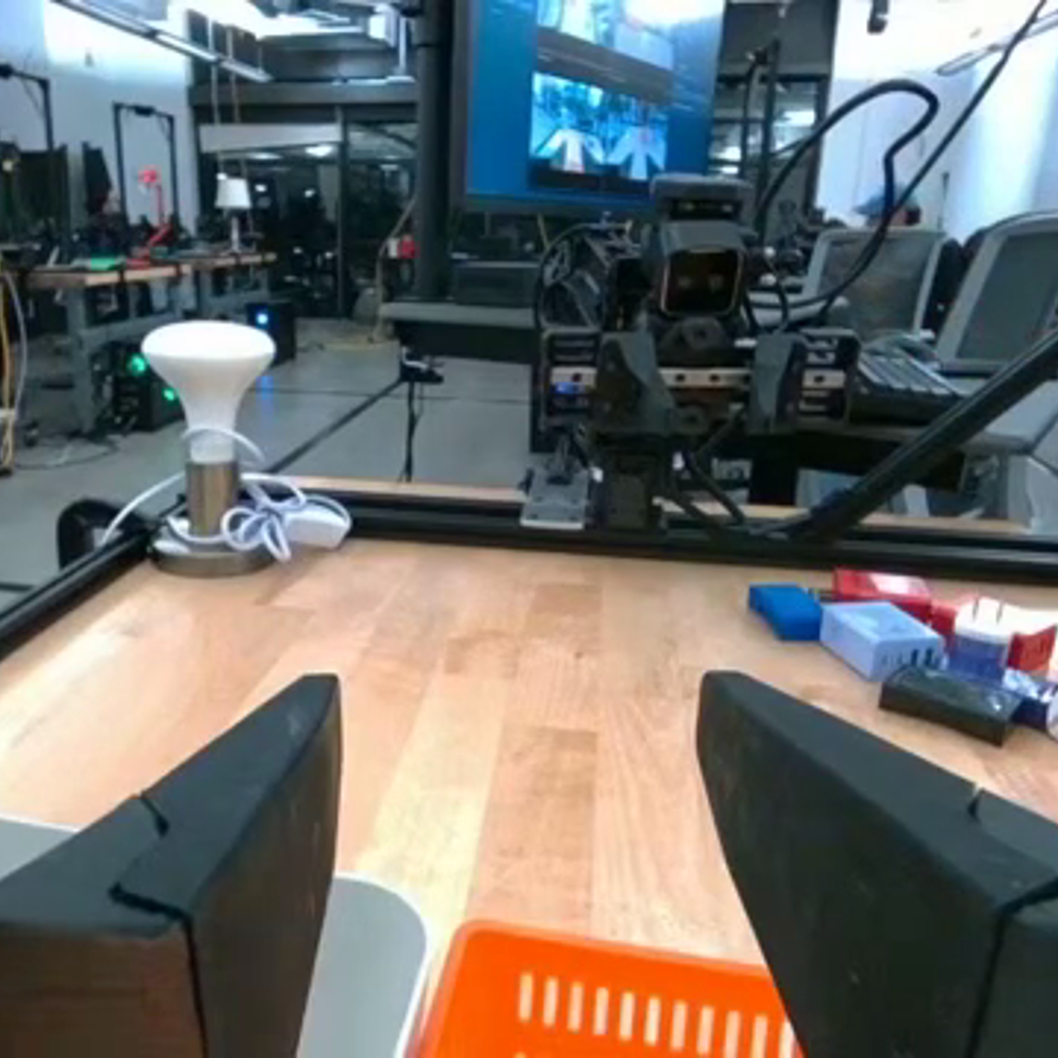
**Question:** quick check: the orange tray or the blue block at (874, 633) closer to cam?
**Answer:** the orange tray

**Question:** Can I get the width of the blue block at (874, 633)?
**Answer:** 66 mm

